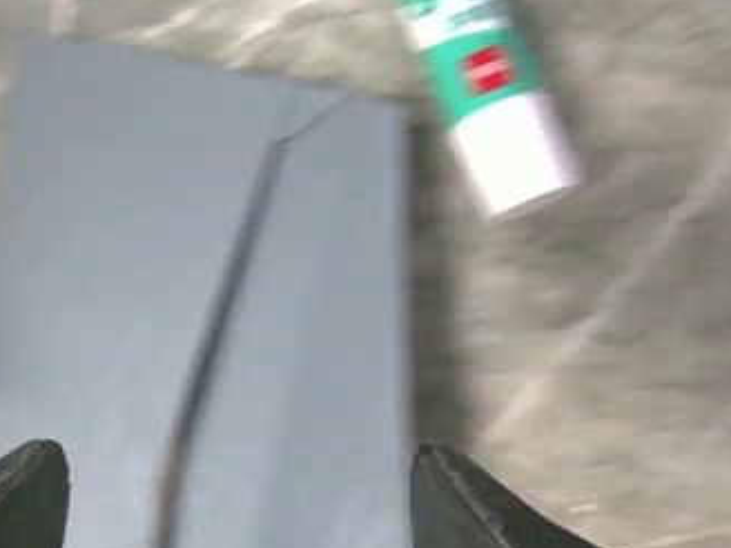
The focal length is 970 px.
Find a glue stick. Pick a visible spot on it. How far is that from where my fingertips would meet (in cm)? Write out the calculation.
Where the fingertips would meet: at (238, 465), depth ≈ 14.9 cm
Glue stick: at (466, 25), depth ≈ 20.2 cm
Ahead = object depth - fingertip depth = 20.2 - 14.9 = 5.3 cm
Right of the fingertips ≈ 4.6 cm
Down from the fingertips ≈ -8.5 cm
Straight-line distance = √(ahead² + right² + down²) = √(5.3² + 4.6² + (-8.5)²) = 11.0 cm
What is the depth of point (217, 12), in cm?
25.2
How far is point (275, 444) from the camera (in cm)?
25.3
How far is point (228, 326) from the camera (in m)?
0.257
